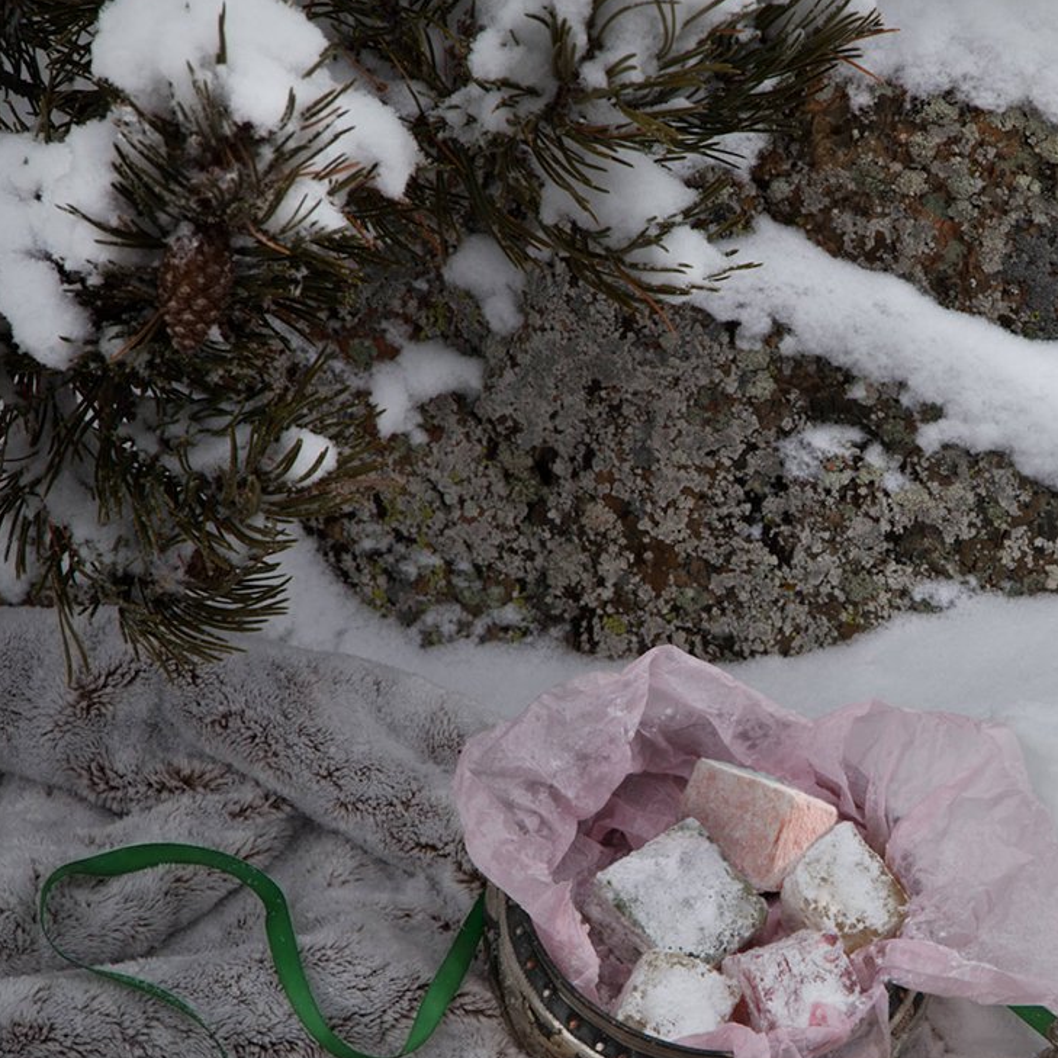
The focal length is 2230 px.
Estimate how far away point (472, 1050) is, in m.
0.599
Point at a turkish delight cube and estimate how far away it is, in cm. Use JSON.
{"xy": [675, 900], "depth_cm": 58.6}
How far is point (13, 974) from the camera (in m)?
0.600
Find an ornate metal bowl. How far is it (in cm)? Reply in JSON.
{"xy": [611, 1042], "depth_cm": 56.5}
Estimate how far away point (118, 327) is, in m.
0.523
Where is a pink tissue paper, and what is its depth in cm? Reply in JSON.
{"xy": [878, 785], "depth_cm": 61.6}
